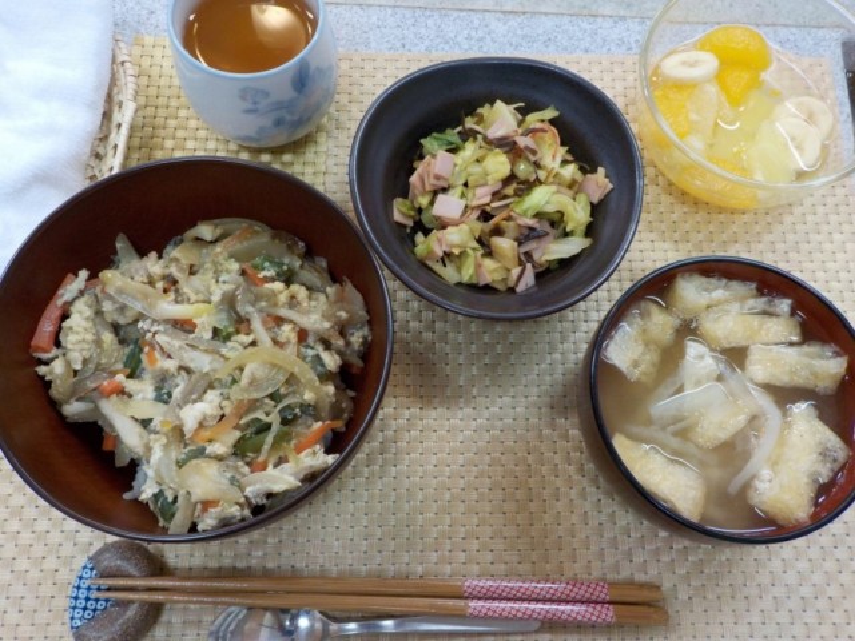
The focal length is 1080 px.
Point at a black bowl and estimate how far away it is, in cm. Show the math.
Pixel: (444, 111)
Edge pixels: (356, 140), (639, 207)
Size in pixels = √((639 − 356)² + (207 − 140)²) = 291 px
Physical size ≈ 11.5 cm
Depth = focal length × physical size ÷ size in pixels = 1080 × 11.5 ÷ 291 = 42.7 cm
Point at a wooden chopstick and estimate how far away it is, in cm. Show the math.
Pixel: (402, 585)
Edge pixels: (90, 581), (659, 593)
Size in pixels = √((659 − 90)² + (593 − 581)²) = 569 px
Physical size ≈ 21.2 cm
Depth = focal length × physical size ÷ size in pixels = 1080 × 21.2 ÷ 569 = 40.2 cm
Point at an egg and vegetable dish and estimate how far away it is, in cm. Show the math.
Pixel: (207, 366)
Edge pixels: (31, 350), (357, 369)
Size in pixels = √((357 − 31)² + (369 − 350)²) = 327 px
Physical size ≈ 12.1 cm
Depth = focal length × physical size ÷ size in pixels = 1080 × 12.1 ÷ 327 = 40.0 cm
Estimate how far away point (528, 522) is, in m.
0.419
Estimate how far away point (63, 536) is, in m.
0.411
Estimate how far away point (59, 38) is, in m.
0.451
